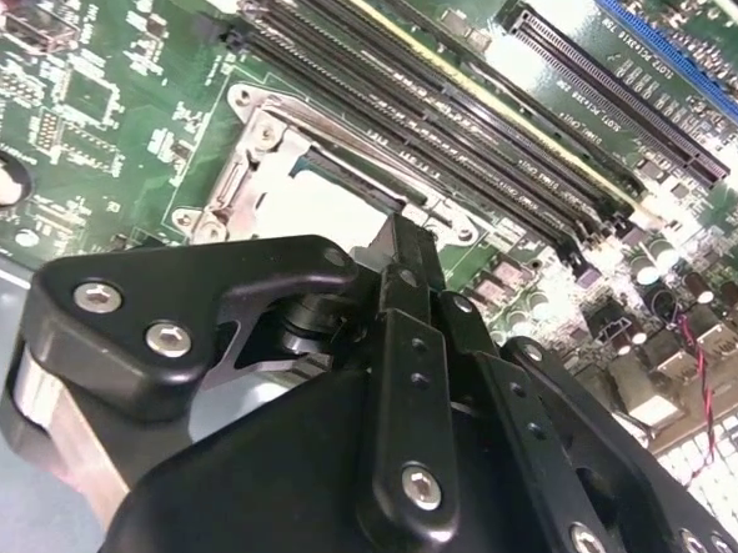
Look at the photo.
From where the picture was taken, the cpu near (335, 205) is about 7.1 inches away.
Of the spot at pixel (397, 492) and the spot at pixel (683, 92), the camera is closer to the spot at pixel (397, 492).
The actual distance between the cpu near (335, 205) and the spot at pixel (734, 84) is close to 4.8 inches.
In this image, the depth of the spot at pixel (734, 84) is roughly 4.9 inches.
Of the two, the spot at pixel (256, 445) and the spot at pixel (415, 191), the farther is the spot at pixel (415, 191).
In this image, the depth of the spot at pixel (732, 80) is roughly 4.8 inches.
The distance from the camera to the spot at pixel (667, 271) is 7.8 inches.
